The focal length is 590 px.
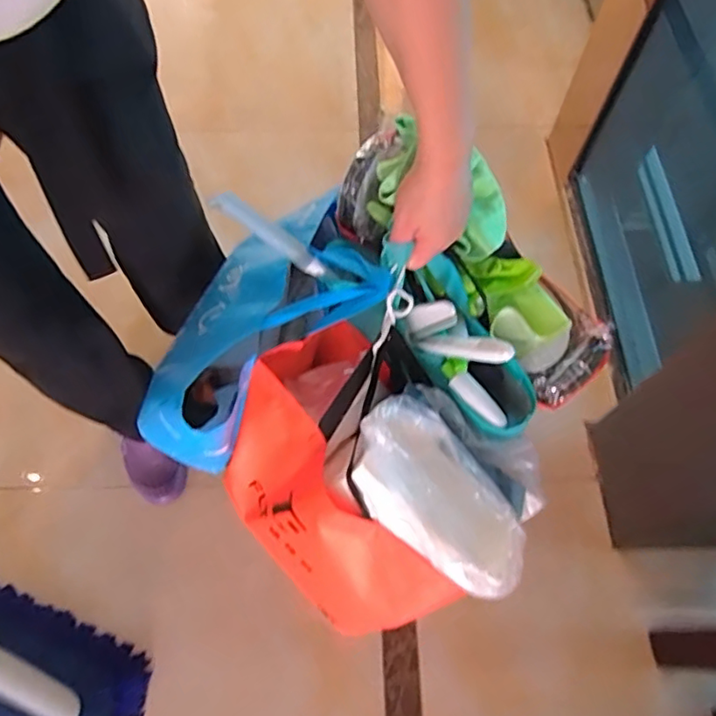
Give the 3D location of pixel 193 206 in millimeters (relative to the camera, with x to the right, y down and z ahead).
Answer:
(-228, -210, 804)

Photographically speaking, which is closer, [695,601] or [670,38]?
[695,601]

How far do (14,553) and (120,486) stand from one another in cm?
18.3

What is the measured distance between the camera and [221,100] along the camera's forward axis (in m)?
1.466

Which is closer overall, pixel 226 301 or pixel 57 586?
pixel 226 301

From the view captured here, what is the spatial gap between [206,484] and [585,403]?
65.7 cm

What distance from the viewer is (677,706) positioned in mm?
849

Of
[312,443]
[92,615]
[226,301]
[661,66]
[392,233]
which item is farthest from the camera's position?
[661,66]

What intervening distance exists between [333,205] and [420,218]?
31.4 centimetres

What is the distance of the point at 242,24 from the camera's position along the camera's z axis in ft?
4.920

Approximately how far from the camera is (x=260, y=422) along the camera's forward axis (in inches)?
27.05

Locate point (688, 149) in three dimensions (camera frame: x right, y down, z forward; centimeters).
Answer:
(70.8, -44.9, 127.4)

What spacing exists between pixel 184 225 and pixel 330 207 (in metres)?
0.198

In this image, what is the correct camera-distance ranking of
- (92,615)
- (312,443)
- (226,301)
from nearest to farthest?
1. (312,443)
2. (226,301)
3. (92,615)

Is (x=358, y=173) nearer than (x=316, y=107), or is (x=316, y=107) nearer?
(x=358, y=173)

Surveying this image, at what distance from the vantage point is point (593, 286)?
1103 millimetres

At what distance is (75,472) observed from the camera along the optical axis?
93.5 centimetres

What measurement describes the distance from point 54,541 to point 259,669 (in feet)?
1.224

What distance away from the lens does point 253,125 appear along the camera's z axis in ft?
4.661

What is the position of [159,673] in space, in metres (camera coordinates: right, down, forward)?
(-0.280, 0.445, 0.836)

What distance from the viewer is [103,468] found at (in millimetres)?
940

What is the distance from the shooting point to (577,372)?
643mm

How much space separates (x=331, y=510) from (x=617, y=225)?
95.4 centimetres
